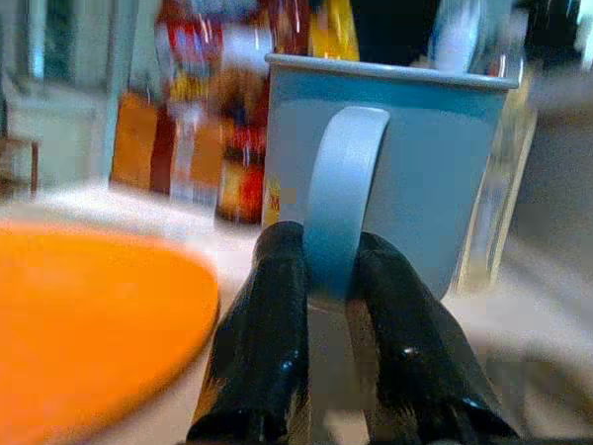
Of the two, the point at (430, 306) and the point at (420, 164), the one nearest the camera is the point at (430, 306).
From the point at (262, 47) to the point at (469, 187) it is 38.4 centimeters.
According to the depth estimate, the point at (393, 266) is 8.1 centimeters from the camera.
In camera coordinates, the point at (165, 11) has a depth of 48.3 centimeters.
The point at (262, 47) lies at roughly 44.8 centimeters from the camera.
